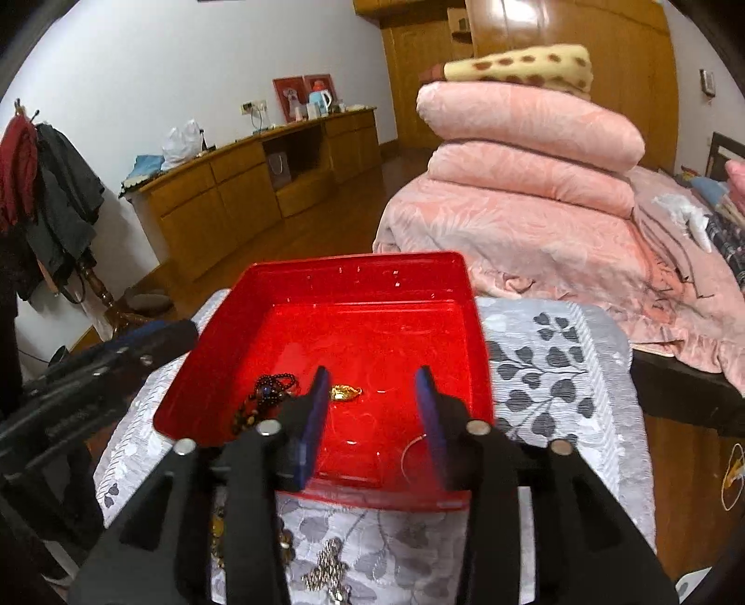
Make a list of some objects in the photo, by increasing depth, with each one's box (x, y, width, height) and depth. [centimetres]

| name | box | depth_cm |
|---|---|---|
| gold pendant | [330, 385, 33, 17] | 24.4 |
| red plastic tray | [154, 252, 339, 258] | 31.7 |
| folded pink quilt | [417, 82, 228, 90] | 48.2 |
| folded pink quilt | [427, 141, 208, 77] | 65.3 |
| white plastic bag | [161, 119, 41, 52] | 110.4 |
| wooden cabinet | [159, 189, 78, 92] | 129.7 |
| wooden cabinet | [219, 163, 63, 81] | 151.9 |
| wooden cabinet | [327, 113, 54, 70] | 218.6 |

